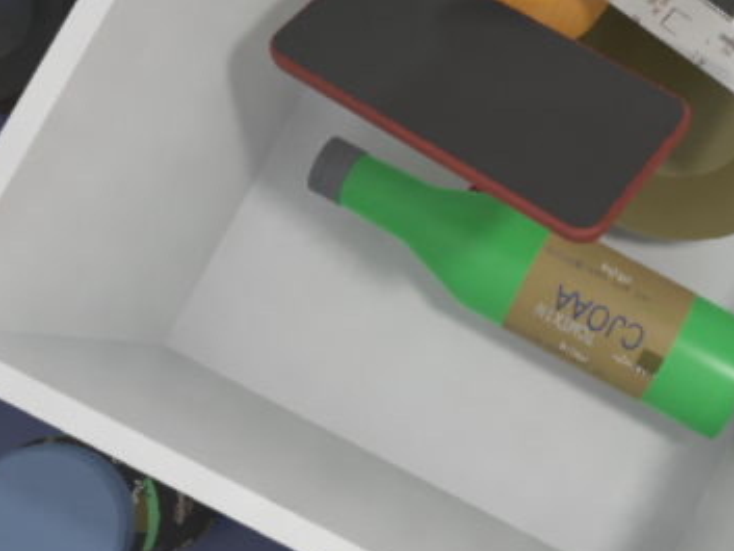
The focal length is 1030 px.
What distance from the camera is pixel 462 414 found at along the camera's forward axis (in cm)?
52.7

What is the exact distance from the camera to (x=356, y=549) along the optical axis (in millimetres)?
313

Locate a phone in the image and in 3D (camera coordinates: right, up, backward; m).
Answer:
[483,90], at (0.043, 0.068, -0.377)

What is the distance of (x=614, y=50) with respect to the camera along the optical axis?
1.718 ft

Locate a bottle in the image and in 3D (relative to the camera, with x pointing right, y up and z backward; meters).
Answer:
(558, 290), at (0.088, -0.007, -0.466)

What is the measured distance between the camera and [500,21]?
0.393 metres

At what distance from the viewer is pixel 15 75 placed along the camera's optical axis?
53.9cm

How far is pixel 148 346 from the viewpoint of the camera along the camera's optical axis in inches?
20.40

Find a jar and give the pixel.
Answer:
(69,525)

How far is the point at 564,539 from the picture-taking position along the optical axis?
1.688ft
